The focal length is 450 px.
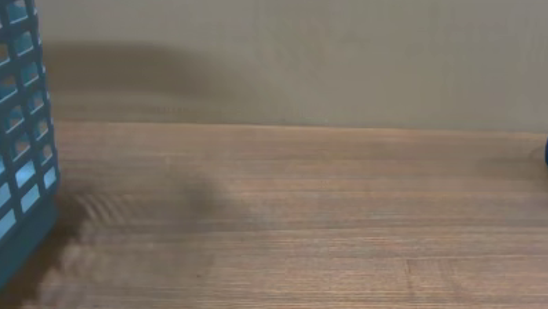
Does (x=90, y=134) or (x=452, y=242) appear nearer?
(x=452, y=242)

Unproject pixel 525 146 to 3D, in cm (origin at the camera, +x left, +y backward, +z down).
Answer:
(-32.4, -54.2, -1.1)

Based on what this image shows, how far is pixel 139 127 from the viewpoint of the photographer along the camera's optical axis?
616 mm

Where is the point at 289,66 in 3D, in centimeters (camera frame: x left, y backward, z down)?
(-2.3, -59.4, -11.4)

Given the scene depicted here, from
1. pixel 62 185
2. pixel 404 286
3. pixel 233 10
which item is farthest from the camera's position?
pixel 233 10

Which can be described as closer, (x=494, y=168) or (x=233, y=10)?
(x=494, y=168)

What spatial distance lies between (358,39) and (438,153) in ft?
0.577

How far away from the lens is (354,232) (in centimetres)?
39.6

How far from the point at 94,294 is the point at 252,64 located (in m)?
0.355

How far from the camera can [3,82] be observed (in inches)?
12.98

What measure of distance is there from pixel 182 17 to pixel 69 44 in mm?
155

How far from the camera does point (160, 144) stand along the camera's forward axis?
1.861ft

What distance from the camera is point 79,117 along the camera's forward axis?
650 mm

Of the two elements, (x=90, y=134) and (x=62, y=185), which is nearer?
(x=62, y=185)

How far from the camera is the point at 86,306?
0.330 meters

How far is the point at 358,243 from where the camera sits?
381 mm

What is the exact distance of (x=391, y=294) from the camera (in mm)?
325

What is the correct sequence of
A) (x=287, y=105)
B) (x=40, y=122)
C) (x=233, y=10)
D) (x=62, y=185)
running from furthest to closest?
(x=287, y=105), (x=233, y=10), (x=62, y=185), (x=40, y=122)

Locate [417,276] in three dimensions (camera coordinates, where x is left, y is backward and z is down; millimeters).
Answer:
(-115, -341, 97)

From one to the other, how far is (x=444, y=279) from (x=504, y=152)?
0.264 metres

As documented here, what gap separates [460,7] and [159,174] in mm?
406

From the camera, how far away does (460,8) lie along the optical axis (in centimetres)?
53.3

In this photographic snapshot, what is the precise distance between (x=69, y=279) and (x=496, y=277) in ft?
1.094
